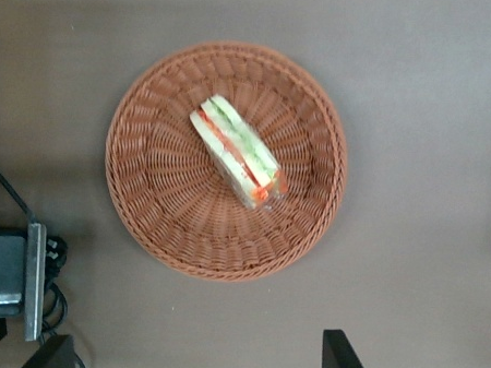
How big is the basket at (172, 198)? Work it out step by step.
Actual size ~ 29.1 cm
Opposite edges: (106, 161), (346, 161)
Size in the image = 346 - 106 = 240 px
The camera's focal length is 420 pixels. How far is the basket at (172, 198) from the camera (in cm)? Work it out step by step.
Depth = focal length * actual size / size in the image = 420 * 29.1 / 240 = 50.9 cm
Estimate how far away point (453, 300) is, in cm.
61.4
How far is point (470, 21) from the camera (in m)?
0.54
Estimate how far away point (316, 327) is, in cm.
61.7
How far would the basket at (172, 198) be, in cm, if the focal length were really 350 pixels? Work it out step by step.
Depth = focal length * actual size / size in the image = 350 * 29.1 / 240 = 42.4 cm
